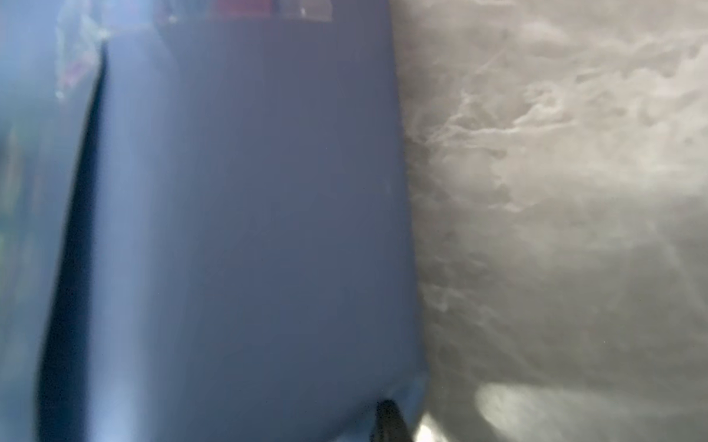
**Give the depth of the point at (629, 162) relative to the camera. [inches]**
3.3 in

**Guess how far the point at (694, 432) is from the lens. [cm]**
7.8 cm

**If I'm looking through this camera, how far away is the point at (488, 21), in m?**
0.102 m

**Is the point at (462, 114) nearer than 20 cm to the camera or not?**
Yes

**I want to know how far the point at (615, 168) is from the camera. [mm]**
86 mm

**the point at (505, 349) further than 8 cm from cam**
Yes

